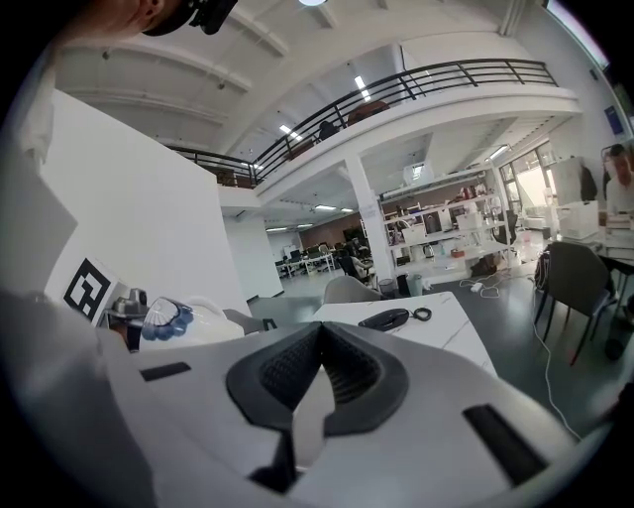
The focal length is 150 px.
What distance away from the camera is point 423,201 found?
5481 mm

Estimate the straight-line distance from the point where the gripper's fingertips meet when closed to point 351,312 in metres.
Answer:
0.688

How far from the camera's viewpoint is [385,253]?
88.71 inches

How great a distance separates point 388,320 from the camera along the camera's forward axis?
1.609 ft

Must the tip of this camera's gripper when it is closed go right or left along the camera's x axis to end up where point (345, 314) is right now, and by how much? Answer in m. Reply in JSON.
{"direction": "right", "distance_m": 0.123}

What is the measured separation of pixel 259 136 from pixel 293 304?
6271mm

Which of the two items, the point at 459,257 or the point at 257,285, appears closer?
the point at 459,257

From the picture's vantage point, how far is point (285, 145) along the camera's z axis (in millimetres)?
2993

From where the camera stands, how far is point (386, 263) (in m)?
2.268

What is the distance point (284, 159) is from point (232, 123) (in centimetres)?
270.9

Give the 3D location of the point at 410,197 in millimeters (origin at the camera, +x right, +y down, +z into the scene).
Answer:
(3812, -2245, 5722)

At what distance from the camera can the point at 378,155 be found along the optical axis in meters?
2.793

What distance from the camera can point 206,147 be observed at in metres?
4.316

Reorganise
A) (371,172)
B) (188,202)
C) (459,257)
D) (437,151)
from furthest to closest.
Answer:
(371,172)
(437,151)
(459,257)
(188,202)

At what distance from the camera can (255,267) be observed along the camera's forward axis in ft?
14.732

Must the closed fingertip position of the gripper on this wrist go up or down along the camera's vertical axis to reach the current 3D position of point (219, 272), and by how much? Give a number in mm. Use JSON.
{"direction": "down", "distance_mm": 140}

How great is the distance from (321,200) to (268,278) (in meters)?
3.154

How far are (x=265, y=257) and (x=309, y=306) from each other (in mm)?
2595

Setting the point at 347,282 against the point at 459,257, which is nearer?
the point at 347,282

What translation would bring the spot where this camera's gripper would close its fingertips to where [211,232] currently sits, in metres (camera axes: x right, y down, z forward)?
(-0.967, -0.205, 1.030)

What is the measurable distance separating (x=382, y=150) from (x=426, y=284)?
104.96 inches

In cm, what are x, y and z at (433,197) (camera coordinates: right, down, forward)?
(463.0, -216.8, 521.0)

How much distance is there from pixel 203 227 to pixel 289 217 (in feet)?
16.569

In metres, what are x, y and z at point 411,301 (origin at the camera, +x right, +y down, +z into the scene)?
(0.424, 0.243, 0.628)

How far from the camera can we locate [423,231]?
77.89 inches

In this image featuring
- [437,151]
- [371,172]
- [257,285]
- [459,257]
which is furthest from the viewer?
[257,285]
